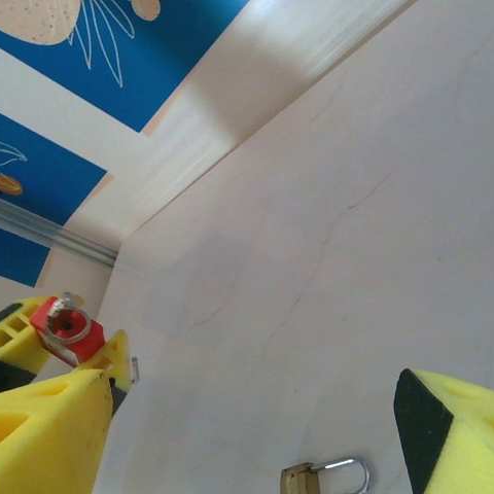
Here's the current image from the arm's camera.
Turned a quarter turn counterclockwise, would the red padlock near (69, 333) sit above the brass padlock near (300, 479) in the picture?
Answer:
No.
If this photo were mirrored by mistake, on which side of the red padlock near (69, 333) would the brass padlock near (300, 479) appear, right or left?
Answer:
Left.
